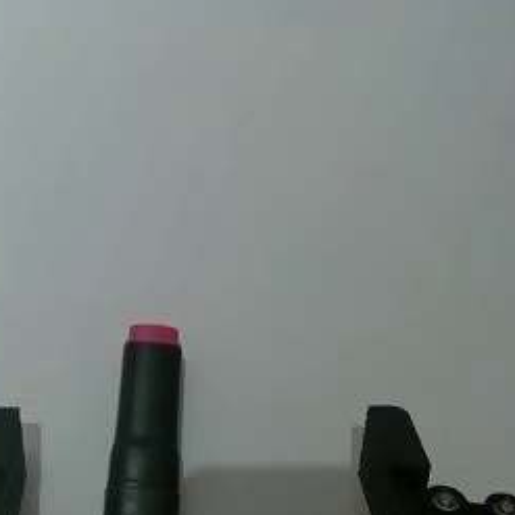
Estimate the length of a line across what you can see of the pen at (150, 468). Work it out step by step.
Real size ≈ 1.5 cm
Edges: (109, 466), (179, 471)
Size in pixels = √((179 − 109)² + (471 − 466)²) = 70 px
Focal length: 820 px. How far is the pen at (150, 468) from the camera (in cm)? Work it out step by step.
Depth = focal length × real size / size in pixels = 820 × 1.5 / 70 = 17.6 cm
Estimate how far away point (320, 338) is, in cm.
20.6
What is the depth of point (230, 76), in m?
0.243
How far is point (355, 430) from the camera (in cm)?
19.6
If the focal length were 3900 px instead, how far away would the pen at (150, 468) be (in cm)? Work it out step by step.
Depth = focal length × real size / size in pixels = 3900 × 1.5 / 70 = 83.6 cm
